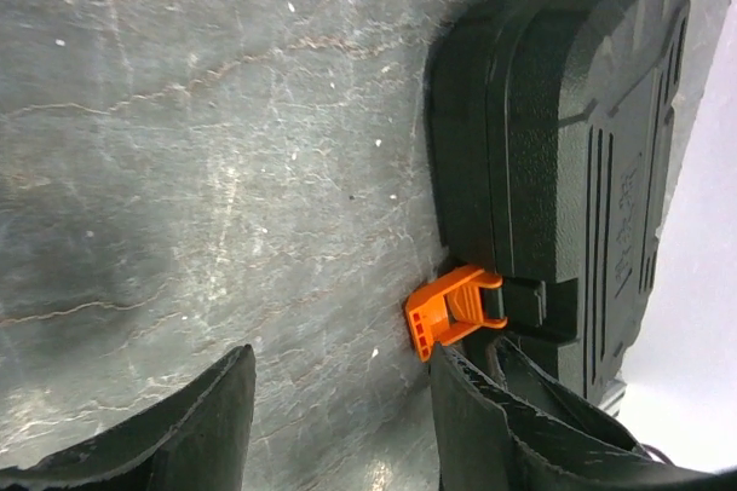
Poking the black case at (553,71) so it moves away from the image's vertical centre line: right or left side?
Answer: left
Would moving the gripper left in the camera's view bring it closer to the orange latch at (445,315)?
Answer: no
Moving the black case at (553,71) away from the photo's centre by pushing: which side is the pusher on, right or left?
Answer: left
